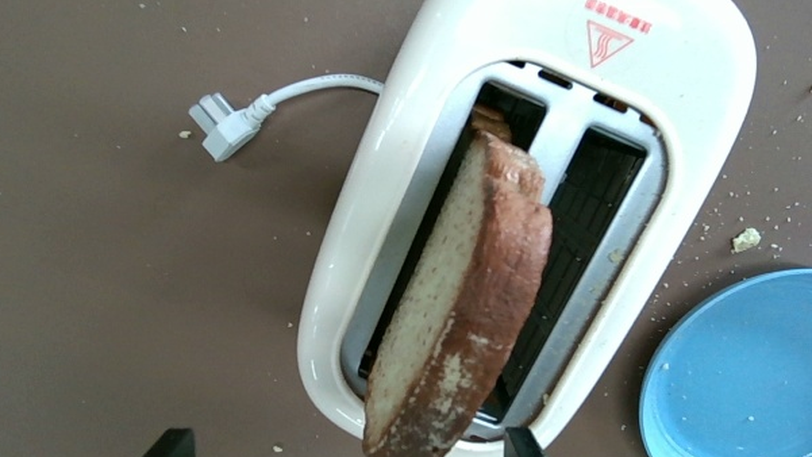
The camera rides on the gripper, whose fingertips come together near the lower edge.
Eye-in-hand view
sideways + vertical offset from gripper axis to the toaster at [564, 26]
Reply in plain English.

Approximately 7.1 centimeters to the right and 13.3 centimeters up.

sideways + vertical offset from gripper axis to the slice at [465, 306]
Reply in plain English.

Approximately 3.1 centimeters to the right and 4.9 centimeters up.

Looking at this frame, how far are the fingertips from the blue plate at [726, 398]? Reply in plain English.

35.4 centimeters from the fingertips.

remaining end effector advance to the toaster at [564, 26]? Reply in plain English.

That'd be 2.2 centimeters.

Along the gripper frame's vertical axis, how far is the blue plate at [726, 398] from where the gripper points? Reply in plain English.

The gripper's vertical error to the blue plate at [726, 398], expressed in its own frame, is 7.5 centimeters down.

